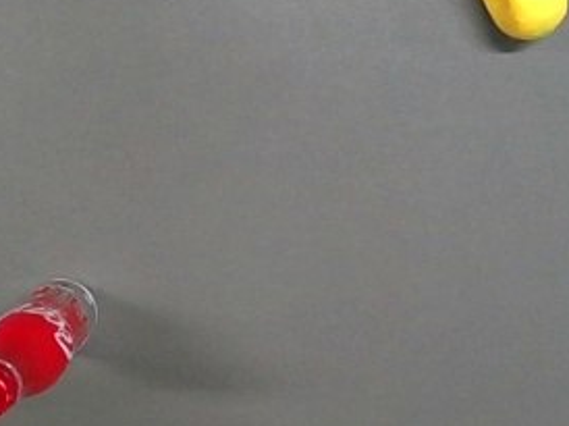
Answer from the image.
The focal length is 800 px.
What depth would a depth sensor at the camera report for the surface at 163,279?
59.2 centimeters.

What depth would a depth sensor at the camera report for the surface at 499,385?
61.9 centimeters.

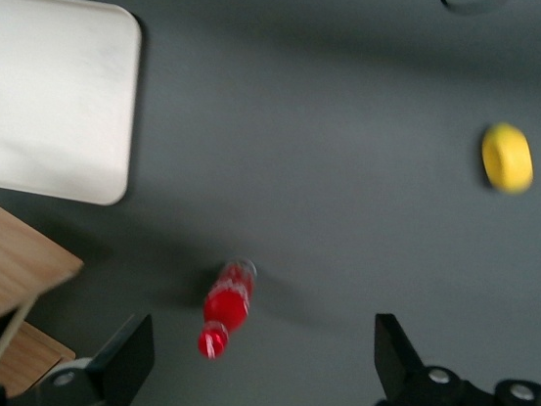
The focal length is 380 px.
What depth would a depth sensor at the camera report for the surface at 393,223?
53.3 centimeters.

What depth would a depth sensor at the camera report for the surface at 258,145?
52.3 centimeters.

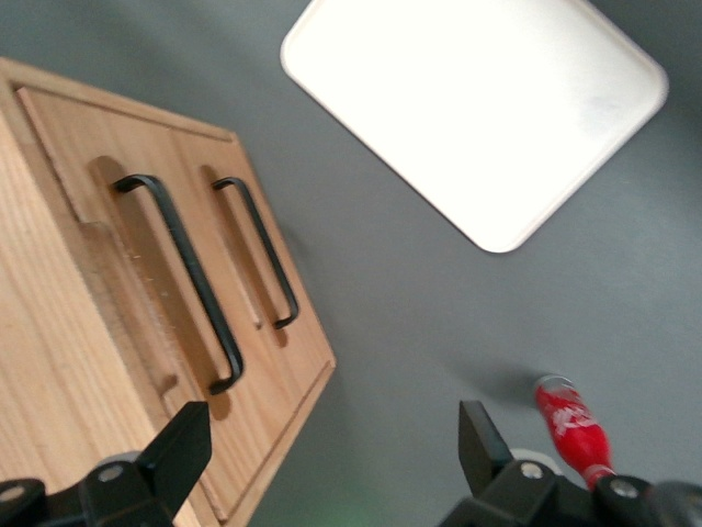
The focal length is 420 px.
What depth would a depth sensor at the camera report for the surface at 227,452?
30.9 centimeters.

What depth would a depth sensor at the camera report for the surface at 312,275?
58.1 centimeters.

